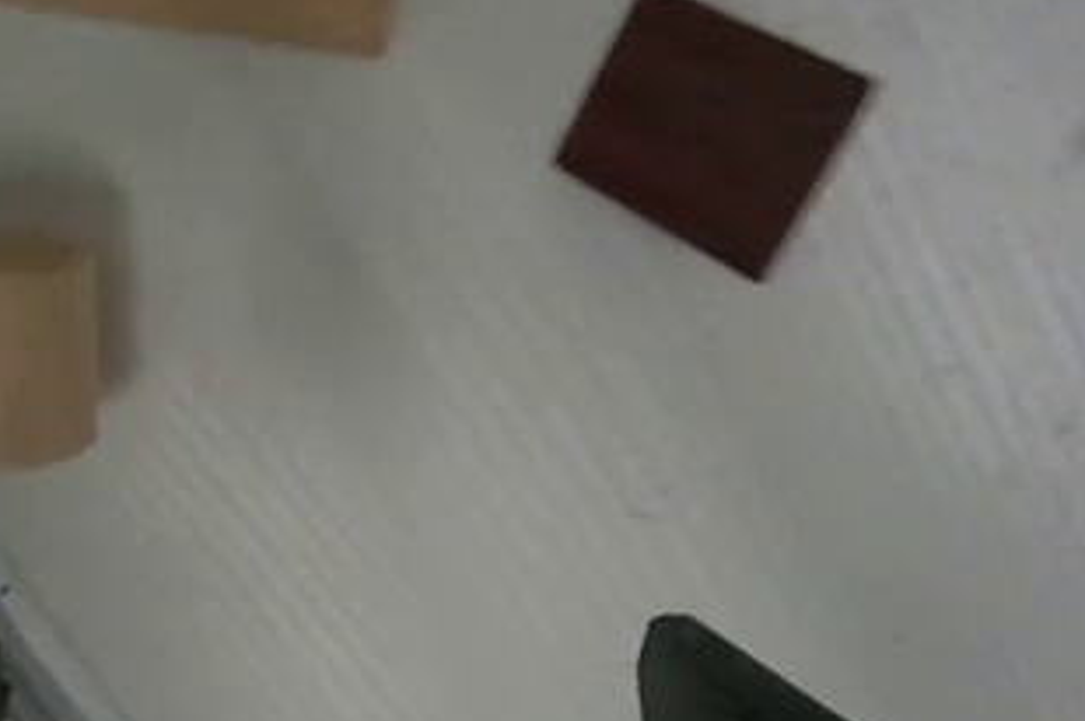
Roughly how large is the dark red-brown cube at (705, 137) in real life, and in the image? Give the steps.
Actual span ≈ 2.8 cm
Endpoints: (661, 224), (760, 31)
Apparent span = sqrt((760 - 661)^2 + (224 - 31)^2) = 217 px
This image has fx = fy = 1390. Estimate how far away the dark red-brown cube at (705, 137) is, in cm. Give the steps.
Depth = focal length * actual span / apparent span = 1390 * 2.8 / 217 = 17.9 cm
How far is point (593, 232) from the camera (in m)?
0.208
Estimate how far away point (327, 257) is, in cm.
21.1
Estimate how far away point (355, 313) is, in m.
0.214
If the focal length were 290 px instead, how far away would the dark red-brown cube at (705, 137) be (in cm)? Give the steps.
Depth = focal length * actual span / apparent span = 290 * 2.8 / 217 = 3.7 cm
